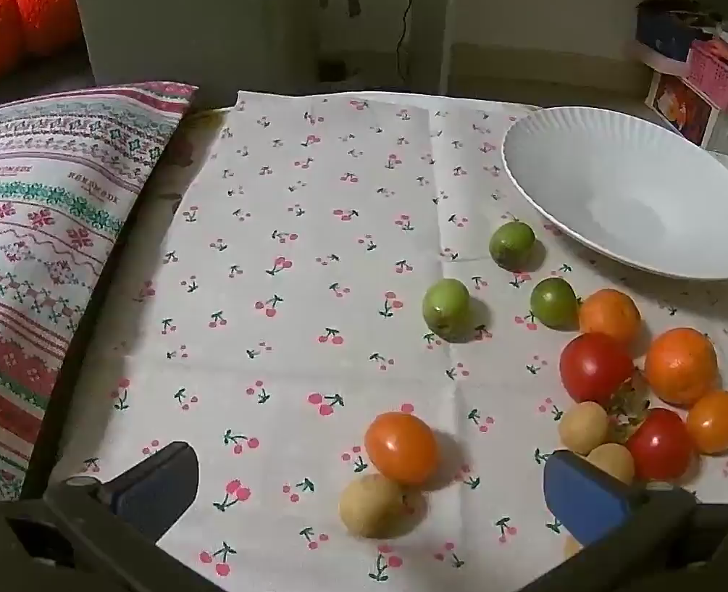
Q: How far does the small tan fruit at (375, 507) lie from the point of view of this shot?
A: 8.2 in
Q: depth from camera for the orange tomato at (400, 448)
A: 8.8 in
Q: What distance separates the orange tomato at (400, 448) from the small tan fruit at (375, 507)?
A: 1.1 in
